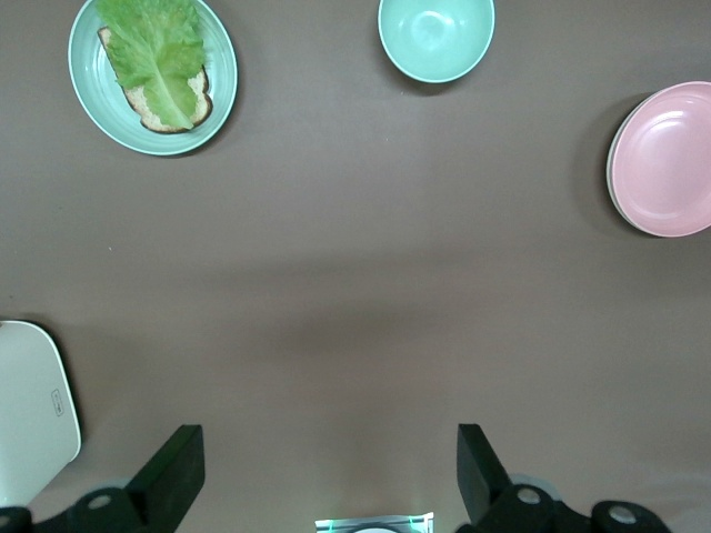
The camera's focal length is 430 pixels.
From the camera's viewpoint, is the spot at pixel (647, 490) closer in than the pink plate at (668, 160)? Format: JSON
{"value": false}

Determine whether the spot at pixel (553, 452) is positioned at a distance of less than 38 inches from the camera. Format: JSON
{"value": true}

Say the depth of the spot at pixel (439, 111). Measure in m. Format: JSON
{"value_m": 0.561}

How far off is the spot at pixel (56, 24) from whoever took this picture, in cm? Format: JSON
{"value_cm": 52.2}

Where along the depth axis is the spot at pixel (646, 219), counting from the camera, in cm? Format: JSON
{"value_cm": 58.8}

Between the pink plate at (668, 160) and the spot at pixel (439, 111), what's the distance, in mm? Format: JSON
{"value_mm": 318}

